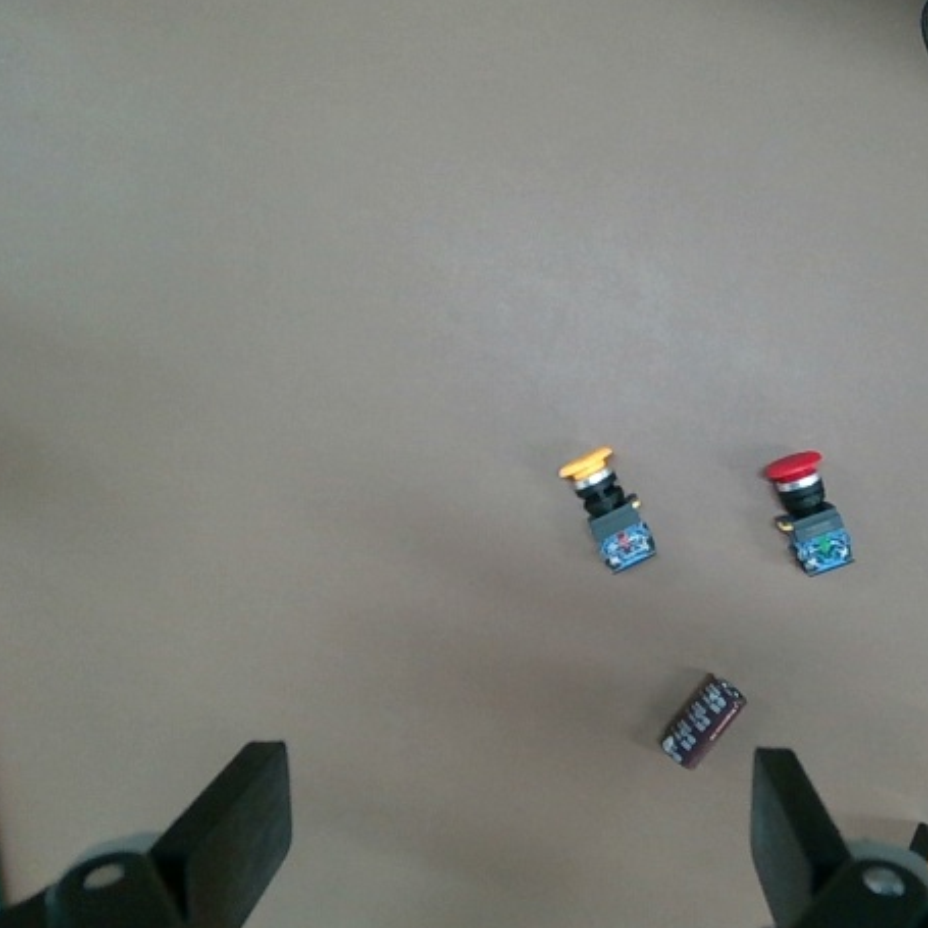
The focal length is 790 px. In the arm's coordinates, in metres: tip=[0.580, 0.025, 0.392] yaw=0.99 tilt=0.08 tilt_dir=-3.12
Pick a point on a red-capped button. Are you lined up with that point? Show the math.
Red-capped button: pixel (790, 468)
Where the gripper would land: (586, 539)
Gap right in the picture ≈ 0.136 m
Gap up in the picture ≈ 0.050 m
Picture right, in the arm's axes = (cos(yaw), sin(yaw)) = (cos(0.99), sin(0.99)) = (0.549, 0.836)
Picture up, in the arm's axes = (-sin(yaw), cos(yaw)) = (-0.836, 0.549)
Move = gap right * picture right + gap up * picture up = 0.136 * (0.549, 0.836) + 0.050 * (-0.836, 0.549) = (0.033, 0.141) m
Target = tip + move = (0.580, 0.025) + (0.033, 0.141) = (0.613, 0.166) m
Distance to move = sqrt(0.033^2 + 0.141^2) = 0.145 m
Lined up (within 0.02 m)? 0.145 >= 0.02, so no
